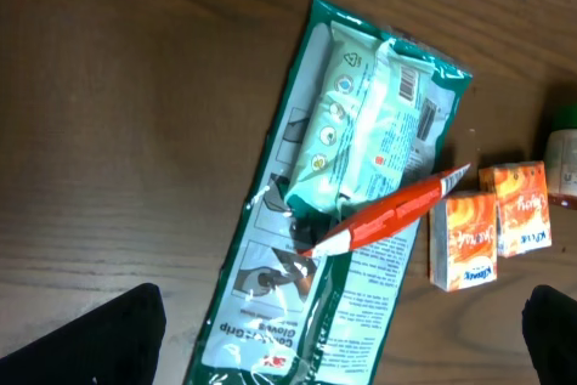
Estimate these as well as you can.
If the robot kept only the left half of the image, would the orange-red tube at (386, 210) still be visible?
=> No.
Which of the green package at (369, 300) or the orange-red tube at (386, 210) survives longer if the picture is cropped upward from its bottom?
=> The orange-red tube.
